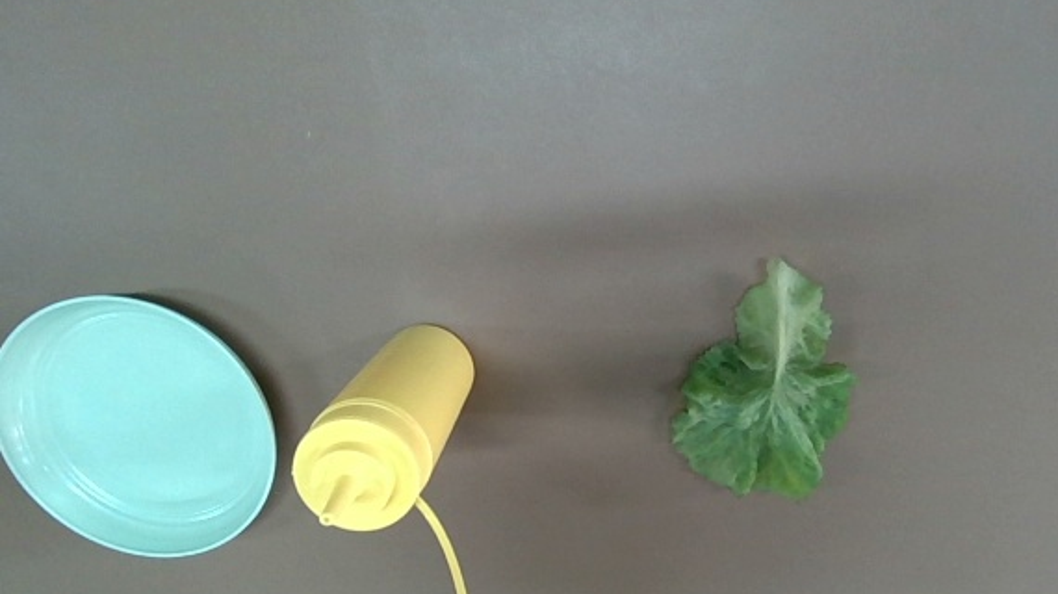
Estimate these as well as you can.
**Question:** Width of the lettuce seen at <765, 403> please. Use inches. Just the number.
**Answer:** 4.3

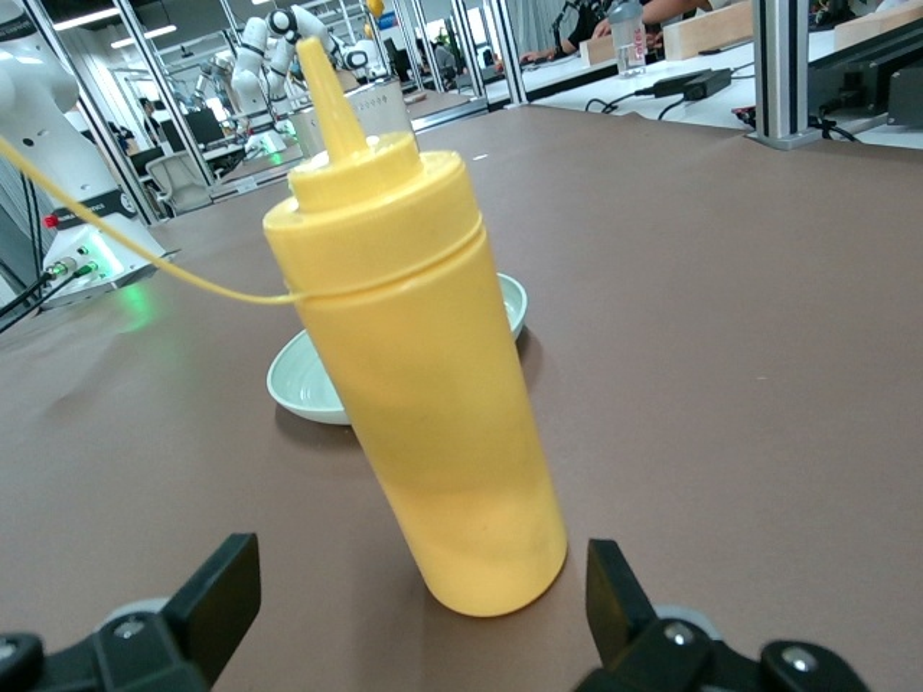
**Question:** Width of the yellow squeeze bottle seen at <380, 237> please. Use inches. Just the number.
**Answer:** 2.2

